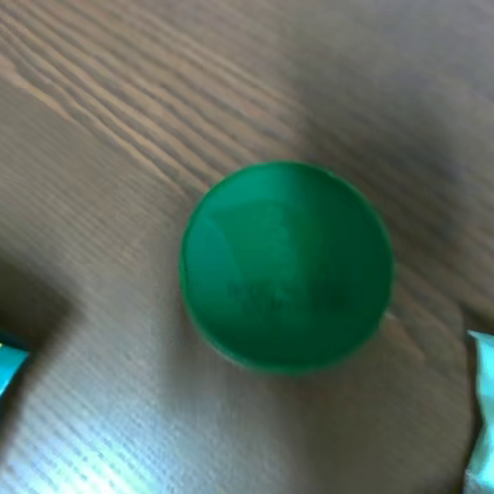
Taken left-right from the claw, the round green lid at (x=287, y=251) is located 25 mm to the right.
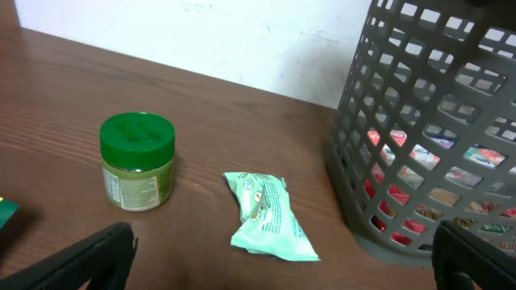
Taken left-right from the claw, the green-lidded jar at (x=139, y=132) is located 113 mm to the left.
